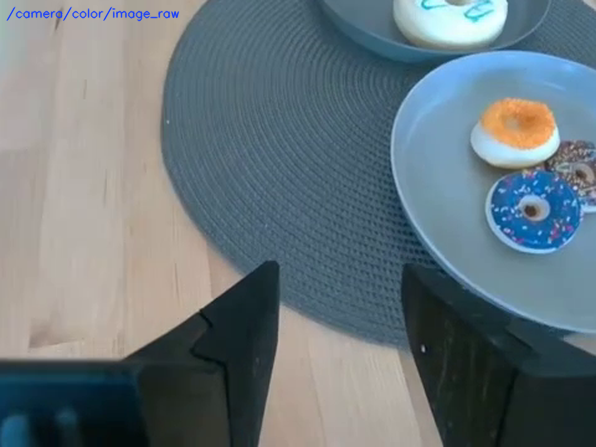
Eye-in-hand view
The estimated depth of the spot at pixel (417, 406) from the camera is 19.6 cm.
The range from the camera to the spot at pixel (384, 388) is 20.0 cm.
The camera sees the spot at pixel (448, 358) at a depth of 8.2 cm.
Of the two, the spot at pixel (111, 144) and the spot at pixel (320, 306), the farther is the spot at pixel (111, 144).
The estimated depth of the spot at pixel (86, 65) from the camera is 29.5 cm.
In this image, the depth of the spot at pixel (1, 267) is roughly 22.5 cm.
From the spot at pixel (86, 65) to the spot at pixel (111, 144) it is 7.9 cm.
